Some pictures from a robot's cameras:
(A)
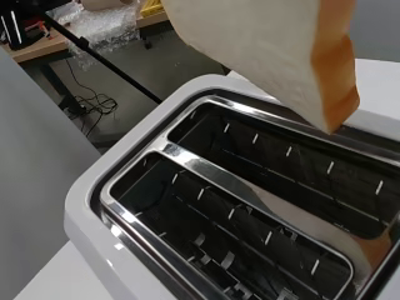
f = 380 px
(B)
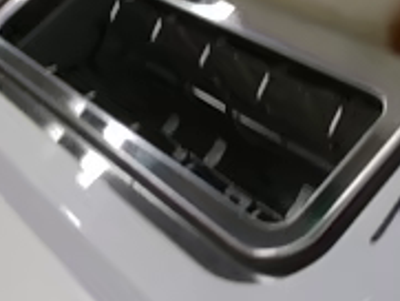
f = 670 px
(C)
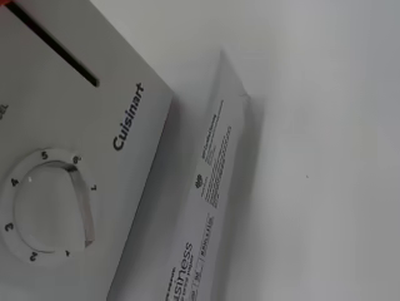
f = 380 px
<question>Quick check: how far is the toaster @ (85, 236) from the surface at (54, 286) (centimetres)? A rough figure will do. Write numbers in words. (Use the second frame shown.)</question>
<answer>thirty-one centimetres</answer>
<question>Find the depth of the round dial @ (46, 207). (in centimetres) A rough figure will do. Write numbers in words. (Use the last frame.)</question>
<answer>sixteen centimetres</answer>
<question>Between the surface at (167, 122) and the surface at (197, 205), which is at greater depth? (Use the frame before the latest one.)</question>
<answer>the surface at (167, 122)</answer>
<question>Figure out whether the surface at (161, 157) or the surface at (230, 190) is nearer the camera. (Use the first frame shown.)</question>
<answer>the surface at (230, 190)</answer>
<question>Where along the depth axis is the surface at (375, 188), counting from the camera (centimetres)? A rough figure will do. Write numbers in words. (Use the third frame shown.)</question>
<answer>twenty-three centimetres</answer>
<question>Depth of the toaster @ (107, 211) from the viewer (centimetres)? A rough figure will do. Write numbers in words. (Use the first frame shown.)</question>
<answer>twenty-one centimetres</answer>
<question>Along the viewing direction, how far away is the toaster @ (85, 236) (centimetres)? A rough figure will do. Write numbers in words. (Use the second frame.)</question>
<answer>fifteen centimetres</answer>
